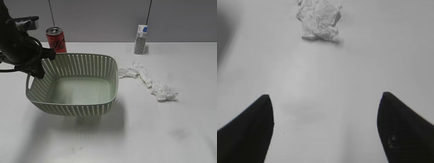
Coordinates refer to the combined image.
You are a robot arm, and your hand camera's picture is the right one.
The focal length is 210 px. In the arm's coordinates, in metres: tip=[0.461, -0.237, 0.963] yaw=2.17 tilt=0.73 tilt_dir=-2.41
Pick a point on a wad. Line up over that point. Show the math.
Wad: pixel (318, 18)
Going straight down, the gripper lands at: (340, 123)
Gap right in the image ≈ -0.030 m
Gap up in the image ≈ 0.158 m
Image right, in the arm's axes = (cos(yaw), sin(yaw)) = (cos(2.17), sin(2.17)) = (-0.564, 0.826)
Image up, in the arm's axes = (-sin(yaw), cos(yaw)) = (-0.826, -0.564)
Move = gap right × image right + gap up × image up = -0.030 × (-0.564, 0.826) + 0.158 × (-0.826, -0.564) = (-0.114, -0.114) m
Goal = tip + move = (0.461, -0.237) + (-0.114, -0.114) = (0.347, -0.351) m
Length of the move = √((-0.114)² + (-0.114)²) = 0.161 m
Lined up before moving (within 0.02 m)? 0.161 ≥ 0.02, so no
